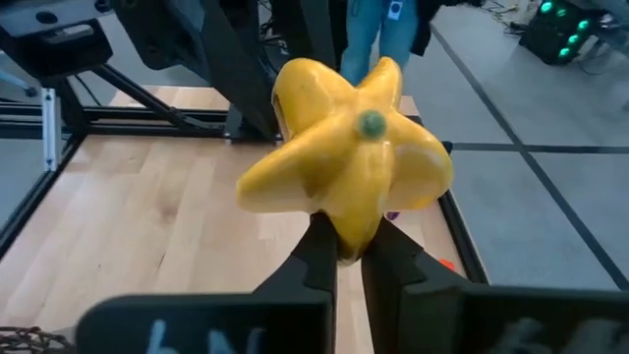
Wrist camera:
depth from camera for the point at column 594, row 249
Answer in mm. 1501 mm.
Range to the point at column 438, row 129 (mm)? 2154 mm.
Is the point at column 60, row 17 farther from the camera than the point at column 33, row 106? No.
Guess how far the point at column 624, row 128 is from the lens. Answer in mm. 2310 mm.
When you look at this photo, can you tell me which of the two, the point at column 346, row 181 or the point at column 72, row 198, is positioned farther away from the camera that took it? The point at column 72, row 198.
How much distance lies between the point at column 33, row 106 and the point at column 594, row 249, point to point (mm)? 2194 mm.
